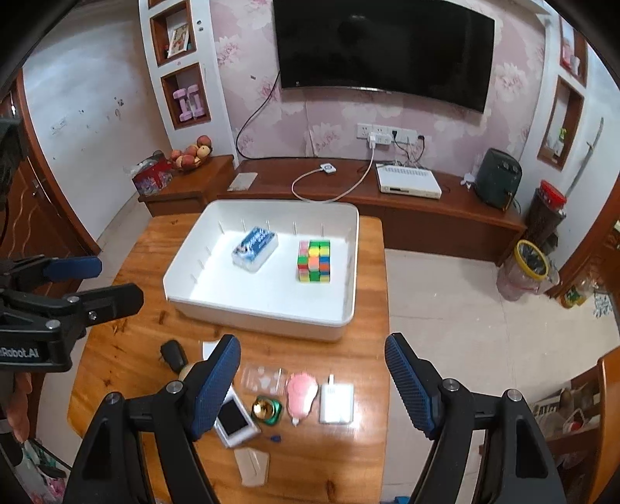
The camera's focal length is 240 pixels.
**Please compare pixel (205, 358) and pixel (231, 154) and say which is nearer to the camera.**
pixel (205, 358)

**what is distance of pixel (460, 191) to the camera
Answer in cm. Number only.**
107.3

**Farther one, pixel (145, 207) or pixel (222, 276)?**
pixel (145, 207)

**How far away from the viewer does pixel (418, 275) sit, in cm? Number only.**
119.4

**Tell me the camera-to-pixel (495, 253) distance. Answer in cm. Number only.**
114.0

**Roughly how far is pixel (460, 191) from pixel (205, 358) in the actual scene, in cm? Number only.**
135.1

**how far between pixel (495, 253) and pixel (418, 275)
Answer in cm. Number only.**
55.8

